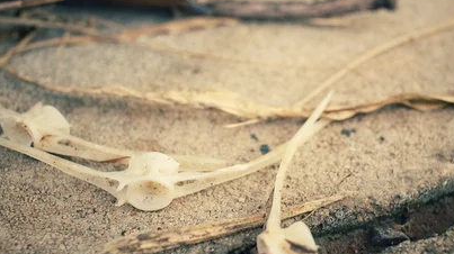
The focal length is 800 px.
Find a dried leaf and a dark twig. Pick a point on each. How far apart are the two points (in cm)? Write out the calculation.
Dried leaf: at (336, 110), depth ≈ 14.9 cm
Dark twig: at (303, 8), depth ≈ 17.8 cm
Gap across the image ≈ 2.4 cm
Depth gap = 17.8 - 14.9 = 2.9 cm
Straight-line distance = sqrt(gap across the image^2 + depth gap^2) = sqrt(2.4^2 + 2.9^2) = 3.8 cm
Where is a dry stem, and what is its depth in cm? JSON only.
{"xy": [411, 38], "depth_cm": 17.5}
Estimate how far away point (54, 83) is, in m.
0.16
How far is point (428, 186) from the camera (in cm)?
13.7
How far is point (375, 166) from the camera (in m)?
0.14
